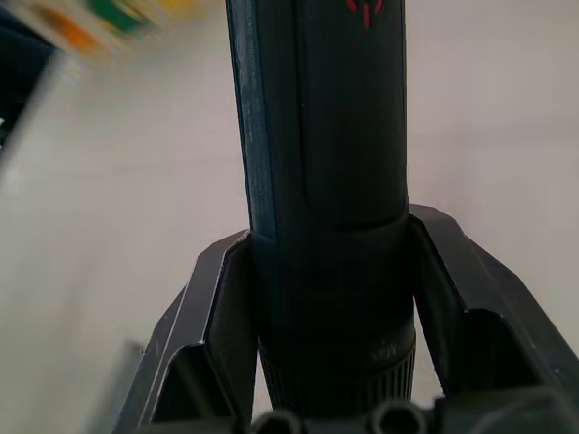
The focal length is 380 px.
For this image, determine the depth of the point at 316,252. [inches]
Depth: 2.8 in.

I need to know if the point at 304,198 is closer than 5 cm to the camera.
no

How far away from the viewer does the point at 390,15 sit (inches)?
I'd say 2.5 in.

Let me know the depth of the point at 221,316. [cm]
Somewhere near 6.5 cm.

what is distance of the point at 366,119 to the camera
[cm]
I'd say 6.6 cm.

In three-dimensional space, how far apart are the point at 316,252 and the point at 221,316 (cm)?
It's about 2.0 cm.

